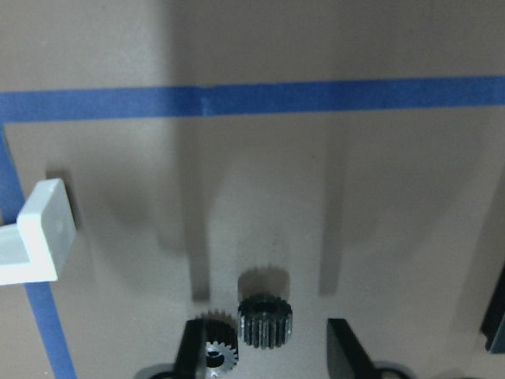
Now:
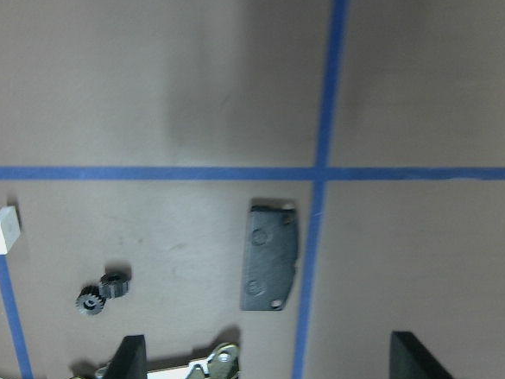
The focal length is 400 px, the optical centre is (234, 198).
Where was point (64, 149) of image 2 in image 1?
[168, 42]
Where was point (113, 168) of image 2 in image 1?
[274, 83]
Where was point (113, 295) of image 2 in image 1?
[265, 343]
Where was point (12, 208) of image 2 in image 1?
[58, 183]
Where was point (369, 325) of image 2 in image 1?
out of view
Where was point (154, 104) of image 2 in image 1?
out of view
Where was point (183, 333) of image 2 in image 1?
out of view
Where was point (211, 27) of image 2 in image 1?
out of view
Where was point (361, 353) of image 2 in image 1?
out of view
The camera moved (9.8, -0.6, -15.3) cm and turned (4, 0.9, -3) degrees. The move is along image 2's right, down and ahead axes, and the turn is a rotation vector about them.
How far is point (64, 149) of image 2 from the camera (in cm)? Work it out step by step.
Same point in image 1: (168, 42)
Lens distortion: small
Corrected for the turn = (168, 42) rotated by (-4, -0.9, 3) degrees = (171, 70)
Disparity in x = 171 - 64 = 107 px
Pixels from centre = 171 - 234 = -63 px
Depth = (focal length · move right - pixels from centre · move ahead) / disparity = (400 · 9.8 - (-63) · (-15.3)) / 107 = (3920 - 963.9) / 107 = 2956.1 / 107 = 27.6 cm
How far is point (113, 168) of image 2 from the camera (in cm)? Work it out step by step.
Same point in image 1: (274, 83)
Lens distortion: small
Corrected for the turn = (274, 83) rotated by (-4, -0.9, 3) degrees = (272, 115)
Disparity in x = 272 - 113 = 159 px
Pixels from centre = 272 - 234 = 38 px
Depth = (focal length · move right - pixels from centre · move ahead) / disparity = (400 · 9.8 - 38 · (-15.3)) / 159 = (3920 - (-581.4)) / 159 = 4501.4 / 159 = 28.3 cm
